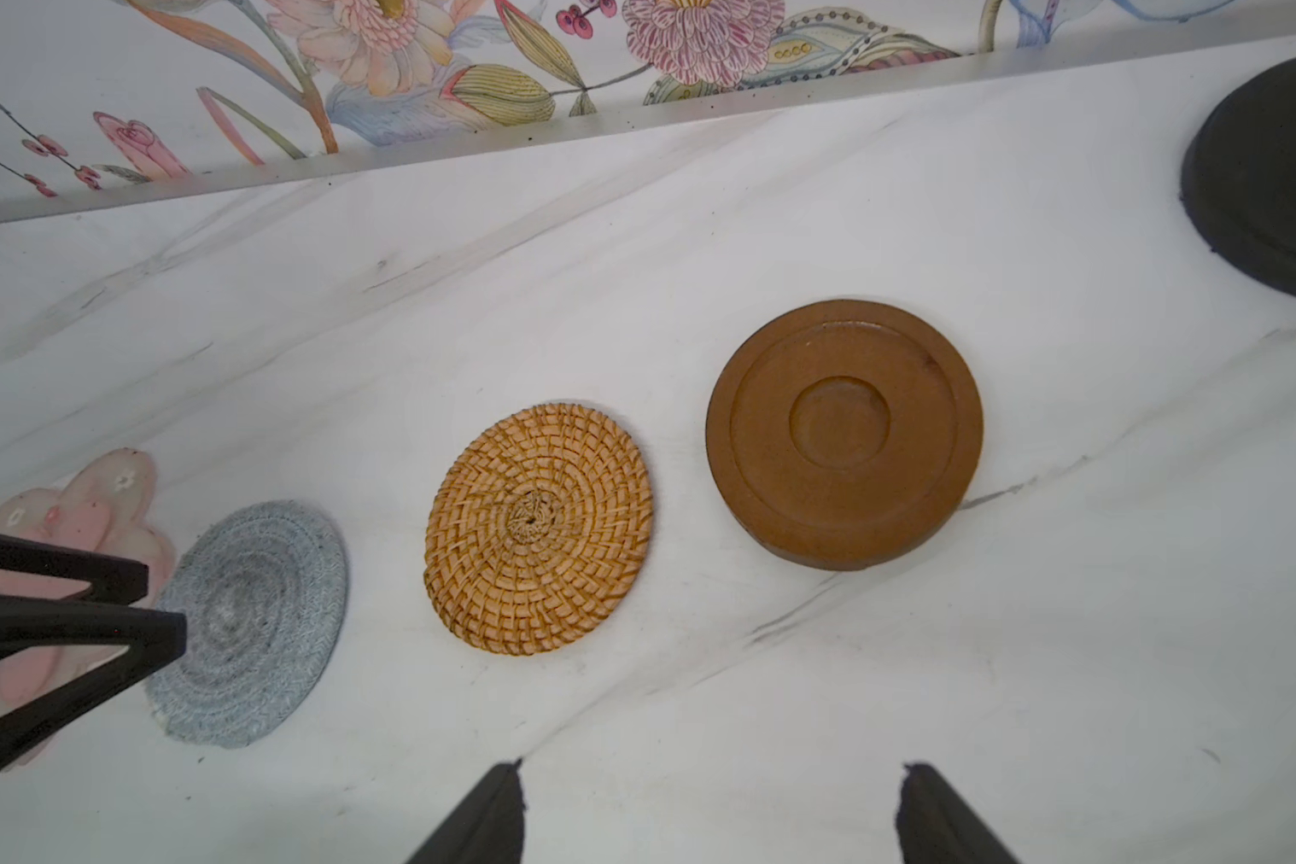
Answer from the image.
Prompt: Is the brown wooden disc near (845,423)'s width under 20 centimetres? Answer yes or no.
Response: Yes

